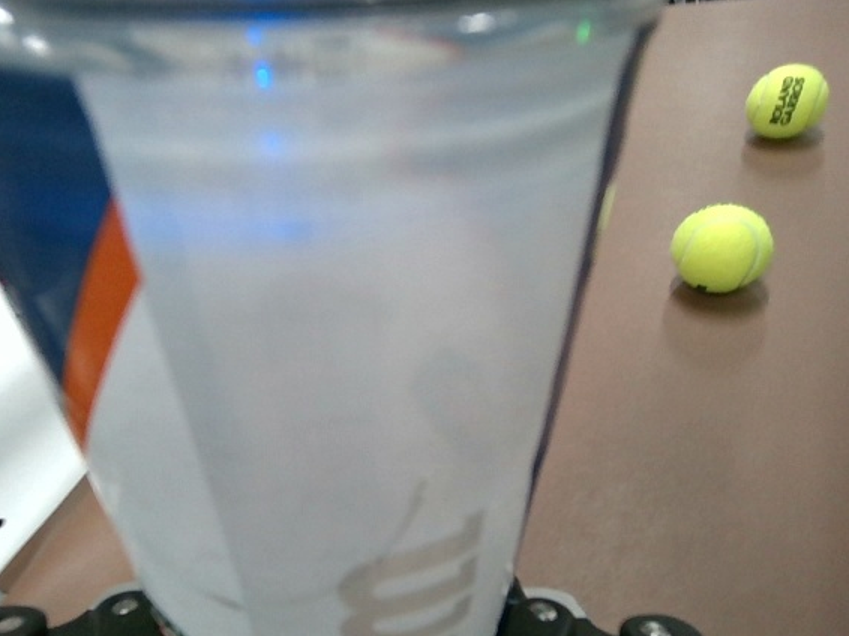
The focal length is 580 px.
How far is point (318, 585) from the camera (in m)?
0.082
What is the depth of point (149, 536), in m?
0.085
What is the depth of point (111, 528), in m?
0.421
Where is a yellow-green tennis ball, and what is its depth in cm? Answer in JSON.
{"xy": [722, 246], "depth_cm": 42.2}
